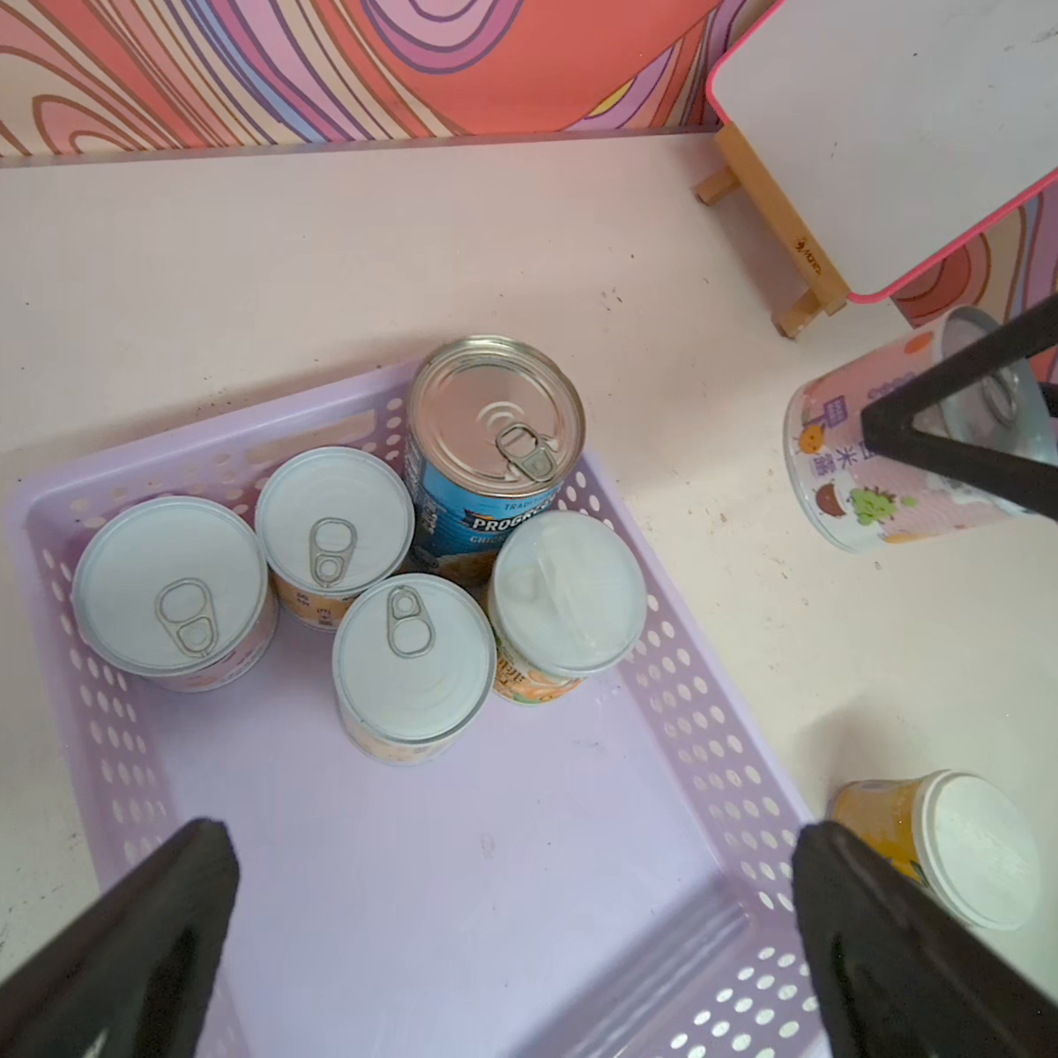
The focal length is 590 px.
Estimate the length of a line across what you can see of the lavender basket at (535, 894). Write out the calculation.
Physical size ~ 26.3 cm
Edge pixels: (90, 847), (724, 676)
Size in the image = sqrt((724 - 90)**2 + (847 - 676)**2) = 657 px
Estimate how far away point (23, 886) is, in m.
0.253
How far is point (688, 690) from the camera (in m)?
0.305
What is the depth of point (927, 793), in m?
0.296
